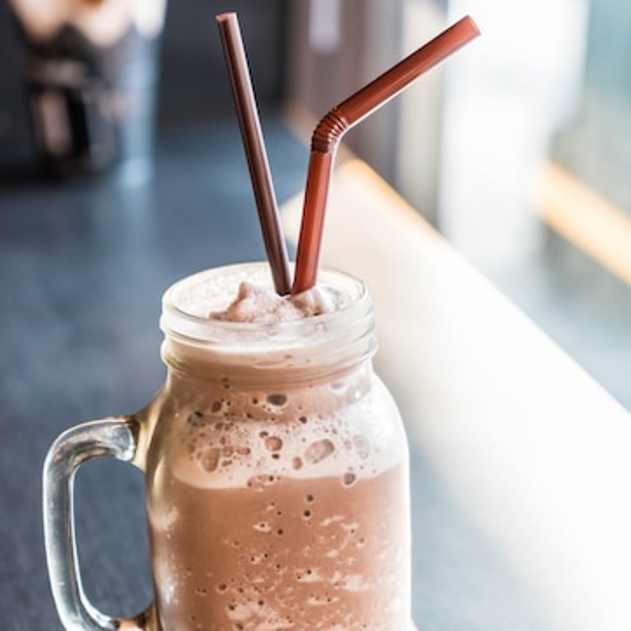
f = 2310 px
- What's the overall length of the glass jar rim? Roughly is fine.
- 64 mm or so.
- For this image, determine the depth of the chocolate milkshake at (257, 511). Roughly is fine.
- 705 mm or so.
